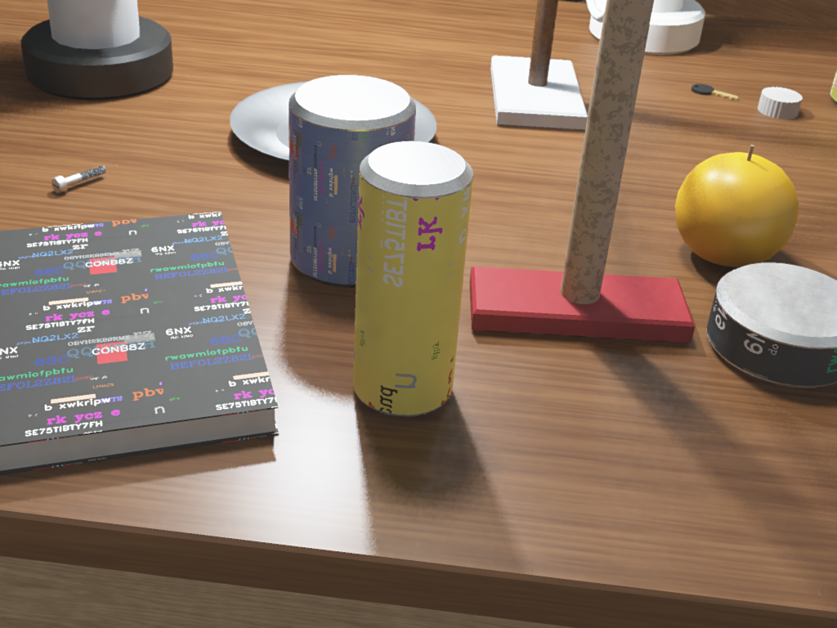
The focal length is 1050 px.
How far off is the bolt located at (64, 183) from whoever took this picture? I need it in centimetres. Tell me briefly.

Roughly 71.6 cm.

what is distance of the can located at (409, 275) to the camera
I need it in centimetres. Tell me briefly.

Roughly 49.1 cm.

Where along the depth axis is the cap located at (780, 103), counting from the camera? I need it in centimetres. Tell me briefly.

90.0 cm, roughly.

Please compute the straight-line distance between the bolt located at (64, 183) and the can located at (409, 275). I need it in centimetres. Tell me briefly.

roughly 33.4 cm

